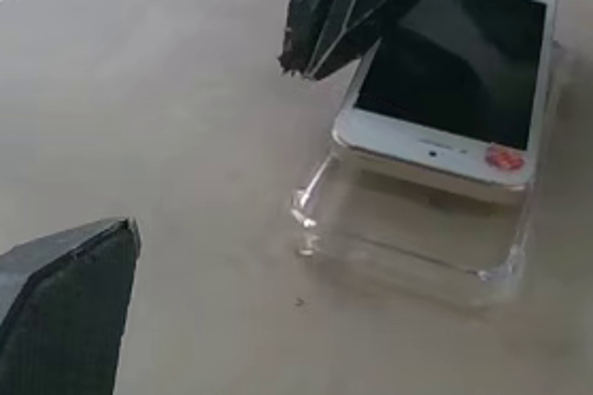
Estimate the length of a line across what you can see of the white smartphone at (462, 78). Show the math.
Real span ≈ 5.3 cm
Opposite edges: (367, 55), (545, 99)
Apparent span = √((545 − 367)² + (99 − 55)²) = 183 px
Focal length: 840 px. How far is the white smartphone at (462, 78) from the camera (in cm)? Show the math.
Depth = focal length × real span ÷ apparent span = 840 × 5.3 ÷ 183 = 24.3 cm
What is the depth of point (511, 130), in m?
0.230
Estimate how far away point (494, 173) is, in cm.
21.8
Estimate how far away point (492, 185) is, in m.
0.216
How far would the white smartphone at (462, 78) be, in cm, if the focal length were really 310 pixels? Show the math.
Depth = focal length × real span ÷ apparent span = 310 × 5.3 ÷ 183 = 9.0 cm
